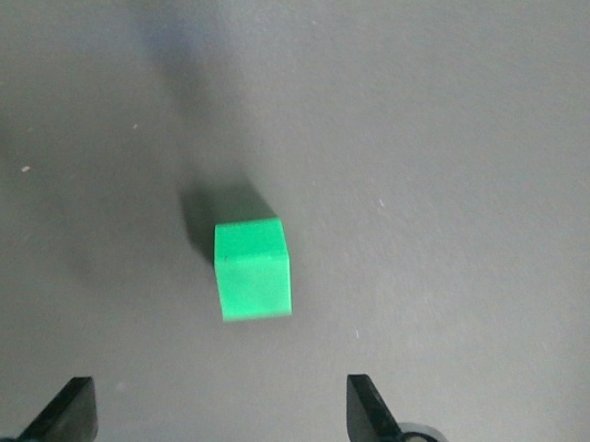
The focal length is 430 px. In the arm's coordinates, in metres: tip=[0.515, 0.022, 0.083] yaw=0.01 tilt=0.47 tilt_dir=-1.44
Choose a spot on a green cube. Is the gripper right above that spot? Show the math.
Green cube: at (252, 261)
Where the gripper would land: (220, 302)
Offset right in the picture ≈ 0.016 m
Offset up in the picture ≈ 0.023 m
Picture right, in the arm's axes = (cos(yaw), sin(yaw)) = (cos(0.01), sin(0.01)) = (1.000, 0.010)
Picture up, in the arm's axes = (-sin(yaw), cos(yaw)) = (-0.010, 1.000)
Move = offset right × picture right + offset up × picture up = 0.016 × (1.000, 0.010) + 0.023 × (-0.010, 1.000) = (0.016, 0.023) m
Target = tip + move = (0.515, 0.022) + (0.016, 0.023) = (0.531, 0.045) m
Distance to move = √(0.016² + 0.023²) = 0.028 m
Lined up (within 0.02 m)? 0.028 ≥ 0.02, so no
